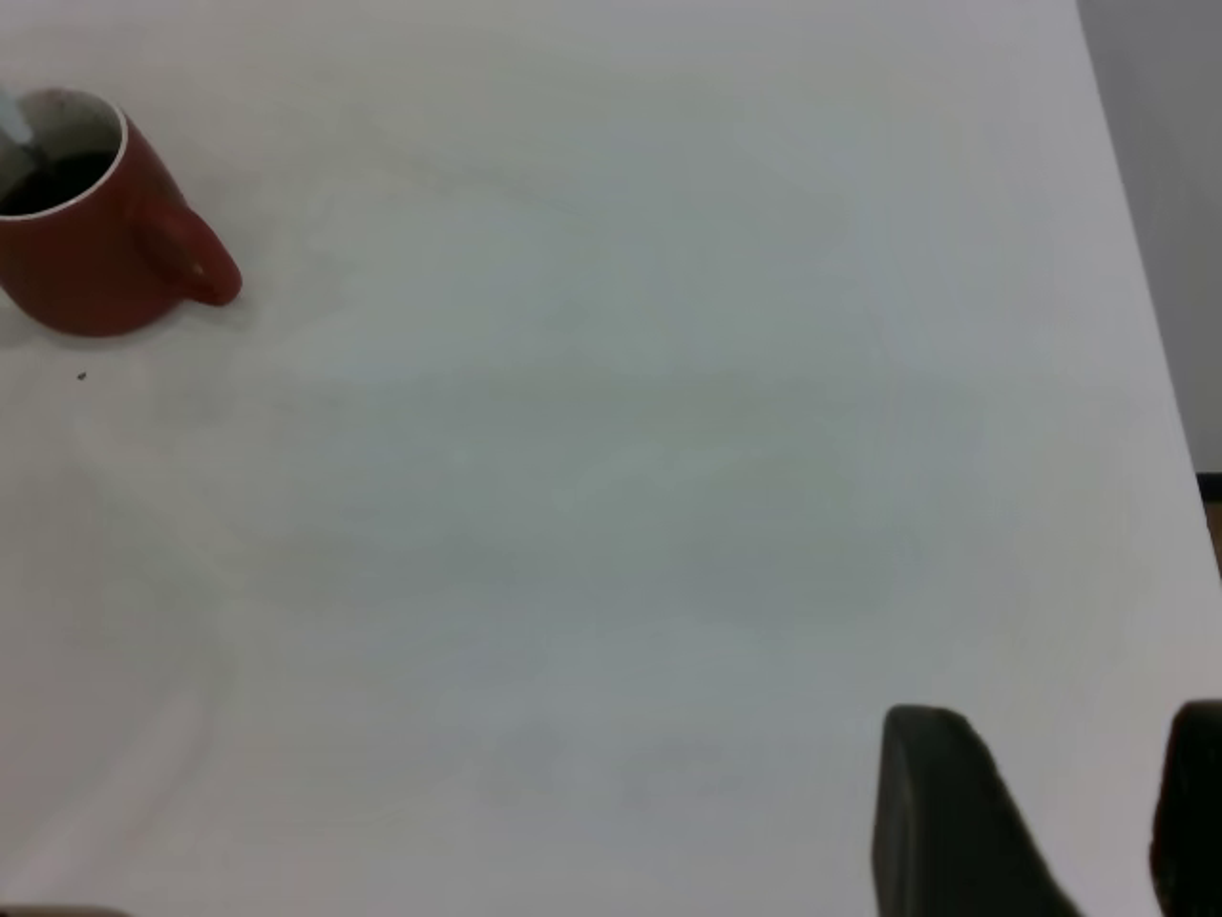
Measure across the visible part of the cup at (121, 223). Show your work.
Actual span ≈ 10.8 cm
Endpoints: (121, 111), (121, 333)
Apparent span = 333 - 111 = 222 px
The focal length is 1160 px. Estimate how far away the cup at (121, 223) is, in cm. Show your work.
Depth = focal length * actual span / apparent span = 1160 * 10.8 / 222 = 56.4 cm
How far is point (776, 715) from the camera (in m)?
0.482
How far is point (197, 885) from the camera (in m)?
0.453
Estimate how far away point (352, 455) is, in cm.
54.6
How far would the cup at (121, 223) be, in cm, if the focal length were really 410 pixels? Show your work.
Depth = focal length * actual span / apparent span = 410 * 10.8 / 222 = 19.9 cm
